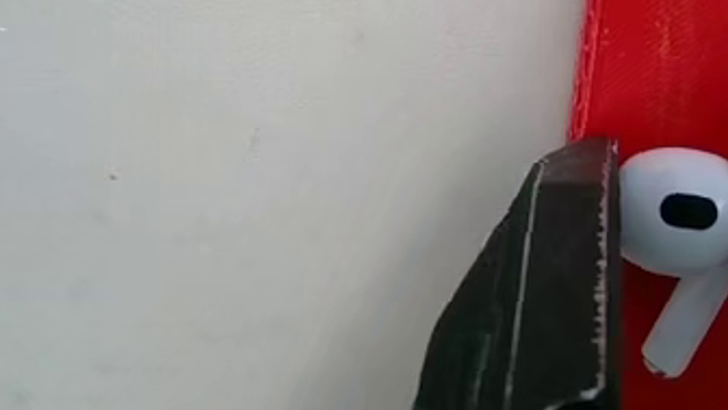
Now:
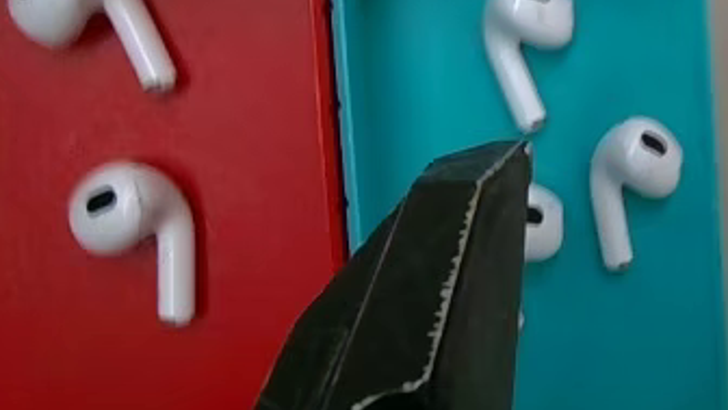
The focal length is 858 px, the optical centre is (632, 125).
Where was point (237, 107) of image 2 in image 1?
out of view
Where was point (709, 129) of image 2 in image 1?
out of view
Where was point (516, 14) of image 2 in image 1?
out of view
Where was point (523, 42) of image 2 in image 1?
out of view
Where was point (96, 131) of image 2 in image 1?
out of view
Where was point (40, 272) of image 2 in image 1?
[708, 129]
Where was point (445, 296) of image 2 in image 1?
on the gripper
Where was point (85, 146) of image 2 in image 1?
out of view
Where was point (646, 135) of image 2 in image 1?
out of view
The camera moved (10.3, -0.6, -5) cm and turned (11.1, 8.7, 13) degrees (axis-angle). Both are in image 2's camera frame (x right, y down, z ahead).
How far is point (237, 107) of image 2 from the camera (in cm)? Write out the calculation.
Match in image 1: out of view, so can't triangulate
Depth by eye ≈ 15.9 cm
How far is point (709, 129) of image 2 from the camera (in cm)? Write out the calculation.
Match in image 1: out of view, so can't triangulate
Depth by eye ≈ 18.1 cm
